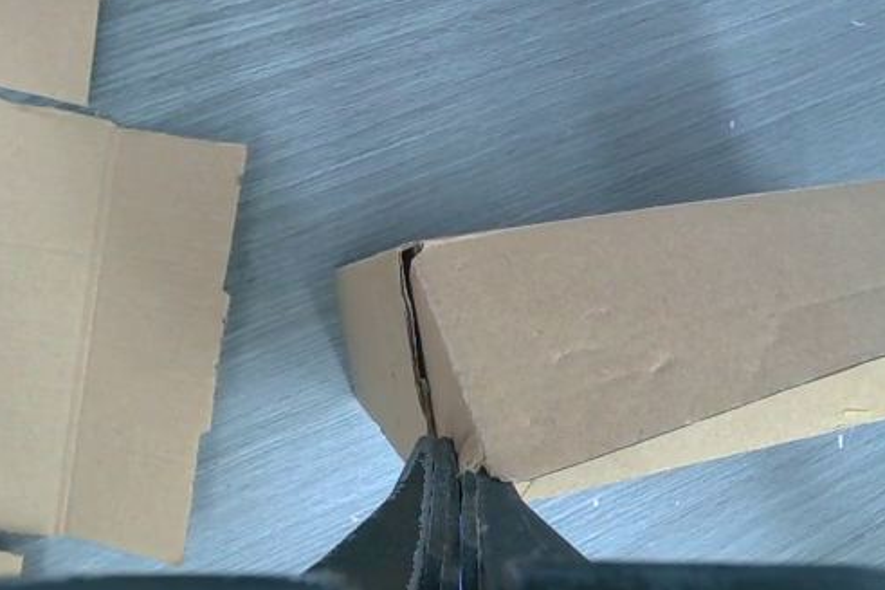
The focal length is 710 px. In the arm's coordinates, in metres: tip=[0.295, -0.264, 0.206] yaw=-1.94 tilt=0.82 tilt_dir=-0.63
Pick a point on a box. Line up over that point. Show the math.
Box: pixel (586, 352)
Going straight down, the gripper lands at: (354, 371)
Gap right in the image ≈ 0.022 m
Gap up in the image ≈ 0.023 m
Image right, in the arm's axes = (cos(yaw), sin(yaw)) = (cos(-1.94), sin(-1.94)) = (-0.361, -0.933)
Image up, in the arm's axes = (-sin(yaw), cos(yaw)) = (0.933, -0.361)
Move = gap right · image right + gap up · image up = 0.022 · (-0.361, -0.933) + 0.023 · (0.933, -0.361) = (0.014, -0.029) m
Target = tip + move = (0.295, -0.264) + (0.014, -0.029) = (0.309, -0.293) m
Distance to move = √(0.014² + (-0.029)²) = 0.032 m
Lined up to begin with (within 0.02 m)? 0.032 ≥ 0.02, so no
